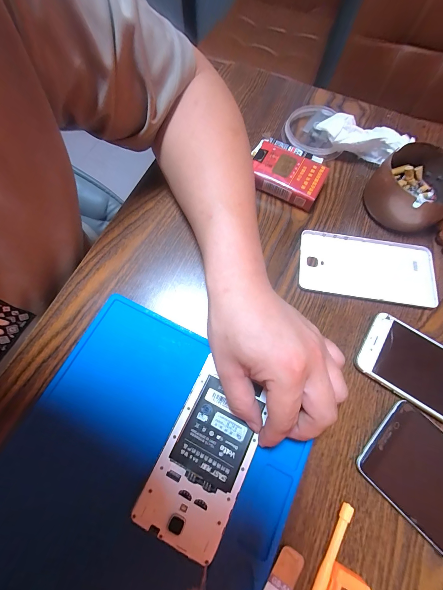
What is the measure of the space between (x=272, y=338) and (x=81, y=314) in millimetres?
192

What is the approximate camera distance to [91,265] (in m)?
0.274

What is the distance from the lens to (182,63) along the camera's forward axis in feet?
0.778

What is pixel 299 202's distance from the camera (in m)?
0.297

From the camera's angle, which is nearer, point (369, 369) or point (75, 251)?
point (369, 369)

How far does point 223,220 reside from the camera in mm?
219

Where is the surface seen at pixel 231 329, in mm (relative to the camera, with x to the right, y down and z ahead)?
(8, 26, 191)

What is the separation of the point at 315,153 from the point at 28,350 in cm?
38.8

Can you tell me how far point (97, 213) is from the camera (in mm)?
552

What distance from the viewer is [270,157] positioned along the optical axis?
0.979 ft

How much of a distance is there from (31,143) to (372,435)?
362 mm

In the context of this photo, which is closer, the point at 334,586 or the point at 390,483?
the point at 334,586

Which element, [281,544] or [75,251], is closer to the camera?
[281,544]

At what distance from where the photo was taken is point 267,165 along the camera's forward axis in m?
0.294

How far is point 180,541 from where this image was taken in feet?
0.621

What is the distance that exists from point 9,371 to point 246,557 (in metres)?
0.253

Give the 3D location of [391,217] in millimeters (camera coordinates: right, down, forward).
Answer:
(190, -87, 286)

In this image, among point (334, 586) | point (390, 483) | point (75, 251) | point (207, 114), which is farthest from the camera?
point (75, 251)

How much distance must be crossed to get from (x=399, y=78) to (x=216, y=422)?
1.135m

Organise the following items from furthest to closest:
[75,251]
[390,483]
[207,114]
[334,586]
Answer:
1. [75,251]
2. [207,114]
3. [390,483]
4. [334,586]

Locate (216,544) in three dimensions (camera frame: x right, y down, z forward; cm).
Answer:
(-0.4, 18.6, 19.0)

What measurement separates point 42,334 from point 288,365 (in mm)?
231

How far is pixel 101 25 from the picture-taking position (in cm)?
17.9
